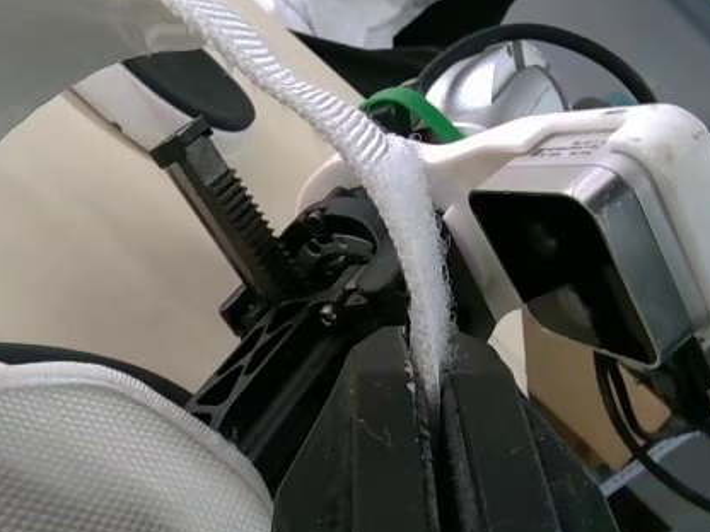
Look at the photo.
pixel (487, 58) / pixel (251, 241) distance (m): 0.10
distance from pixel (657, 302) to the white strap at pixel (232, 31) (m): 0.09
proximity winner pixel (516, 130) vs pixel (104, 306): pixel (516, 130)
